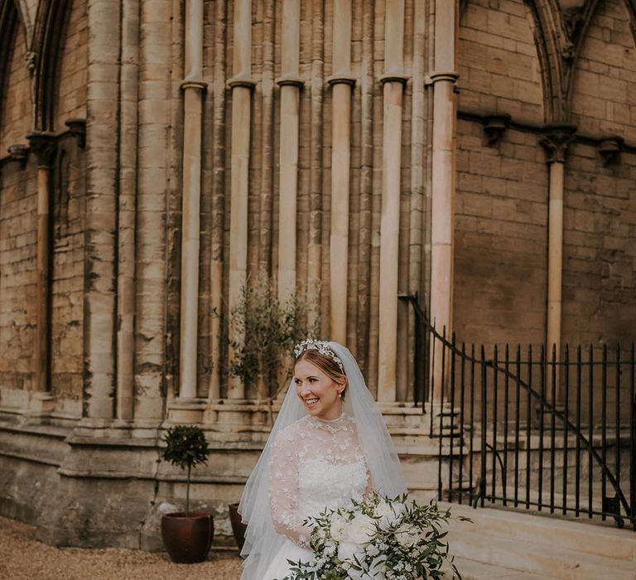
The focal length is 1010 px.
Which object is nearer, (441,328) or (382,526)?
(382,526)

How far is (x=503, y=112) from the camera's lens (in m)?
10.7

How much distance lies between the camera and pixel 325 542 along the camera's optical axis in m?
3.77

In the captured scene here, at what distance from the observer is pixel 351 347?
9086 millimetres

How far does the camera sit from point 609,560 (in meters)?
6.40

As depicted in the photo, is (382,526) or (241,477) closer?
(382,526)

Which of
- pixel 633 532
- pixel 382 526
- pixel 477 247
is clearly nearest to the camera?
pixel 382 526

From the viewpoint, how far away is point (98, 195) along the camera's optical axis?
9508 millimetres

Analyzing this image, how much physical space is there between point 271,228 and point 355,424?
521 cm

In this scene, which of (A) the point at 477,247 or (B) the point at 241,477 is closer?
(B) the point at 241,477

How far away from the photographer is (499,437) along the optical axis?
31.6ft

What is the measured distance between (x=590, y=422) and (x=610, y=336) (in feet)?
16.3

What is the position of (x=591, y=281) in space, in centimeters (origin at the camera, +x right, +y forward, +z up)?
(310, 1148, 10)

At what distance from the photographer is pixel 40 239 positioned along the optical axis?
1125 centimetres

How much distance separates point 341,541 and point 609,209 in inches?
346

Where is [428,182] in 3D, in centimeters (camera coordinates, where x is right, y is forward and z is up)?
(100, 915, 97)

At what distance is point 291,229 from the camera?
30.1 ft

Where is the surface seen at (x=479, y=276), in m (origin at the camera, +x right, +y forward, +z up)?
(1.65, 10.39, 0.14)

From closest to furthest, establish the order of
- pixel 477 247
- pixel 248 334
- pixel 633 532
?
pixel 633 532, pixel 248 334, pixel 477 247

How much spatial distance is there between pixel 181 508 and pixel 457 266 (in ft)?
12.0

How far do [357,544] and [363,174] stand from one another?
577 cm

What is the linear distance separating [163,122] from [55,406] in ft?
11.7

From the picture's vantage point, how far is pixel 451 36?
9148mm
